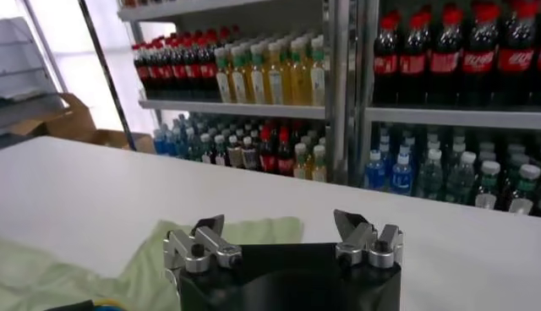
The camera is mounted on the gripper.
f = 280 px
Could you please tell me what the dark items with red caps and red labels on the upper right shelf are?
Bottles of cola
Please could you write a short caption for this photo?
Gripper at a white table near drink shelves
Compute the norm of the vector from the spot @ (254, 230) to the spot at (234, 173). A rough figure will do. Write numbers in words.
fourteen centimetres
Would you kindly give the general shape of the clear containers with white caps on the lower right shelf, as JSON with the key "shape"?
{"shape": "cylindrical"}
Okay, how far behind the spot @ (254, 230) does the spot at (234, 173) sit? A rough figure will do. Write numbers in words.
twelve centimetres
